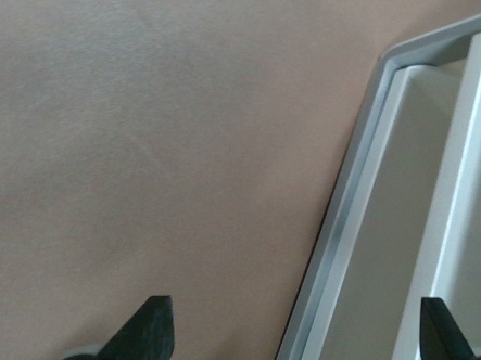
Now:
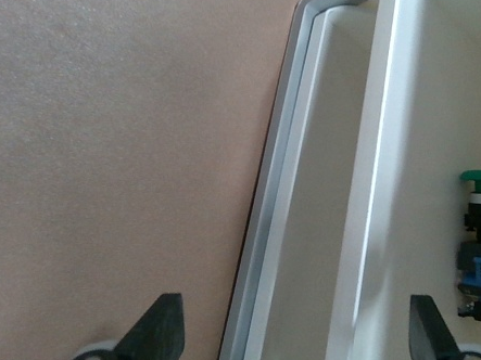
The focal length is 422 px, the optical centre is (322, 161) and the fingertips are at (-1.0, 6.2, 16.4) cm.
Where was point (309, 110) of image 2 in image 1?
[383, 156]
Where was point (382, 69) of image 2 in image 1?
[463, 131]
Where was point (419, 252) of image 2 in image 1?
[477, 306]
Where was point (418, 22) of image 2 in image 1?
out of view
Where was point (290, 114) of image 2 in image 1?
[363, 157]
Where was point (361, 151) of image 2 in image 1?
[435, 205]
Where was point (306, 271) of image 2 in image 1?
[363, 307]
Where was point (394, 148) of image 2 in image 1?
[466, 206]
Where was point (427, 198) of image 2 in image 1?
out of view
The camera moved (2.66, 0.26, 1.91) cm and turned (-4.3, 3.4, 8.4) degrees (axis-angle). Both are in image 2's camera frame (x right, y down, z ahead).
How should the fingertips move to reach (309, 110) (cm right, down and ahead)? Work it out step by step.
Same point in image 1: (383, 156)
Lens distortion: small
Corrected for the turn = (383, 156) rotated by (4.3, -3.4, -8.4) degrees = (354, 117)
Parallax in x = 354 − 309 = 45 px
Pixels from centre = 354 − 322 = 32 px
Depth = (focal length × move right − pixels from centre × move ahead) / parallax = (422 × 2.66 − 32 × 1.91) / 45 = (1122.52 − 61.12) / 45 = 1061.4 / 45 = 23.6 cm
Right of the camera = (x − centre x) × depth / focal length = (309 − 322) × 23.6 / 422 = -0.7 cm
Down from the camera = (y − centre y) × depth / focal length = (110 − 161) × 23.6 / 422 = -2.9 cm
From the fingertips = (right, down, depth) − fingertips = (-0.7, -2.9, 23.6) − (-1.0, 6.2, 16.4) = (0.3, -9.1, 7.2) cm
Would the fingertips close on that exact spot? no
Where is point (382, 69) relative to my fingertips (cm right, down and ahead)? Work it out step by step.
Same point in image 1: (463, 131)
Lens distortion: small
Corrected for the turn = (463, 131) rotated by (4.3, -3.4, -8.4) degrees = (429, 81)
Parallax in x = 429 − 382 = 47 px
Pixels from centre = 429 − 322 = 107 px
Depth = (focal length × move right − pixels from centre × move ahead) / parallax = (422 × 2.66 − 107 × 1.91) / 47 = (1122.52 − 204.37) / 47 = 918.15 / 47 = 19.5 cm
Right of the camera = (x − centre x) × depth / focal length = (382 − 322) × 19.5 / 422 = 2.8 cm
Down from the camera = (y − centre y) × depth / focal length = (69 − 161) × 19.5 / 422 = -4.3 cm
From the fingertips = (right, down, depth) − fingertips = (2.8, -4.3, 19.5) − (-1.0, 6.2, 16.4) = (3.8, -10.5, 3.1) cm
Would the fingertips close on that exact spot? no
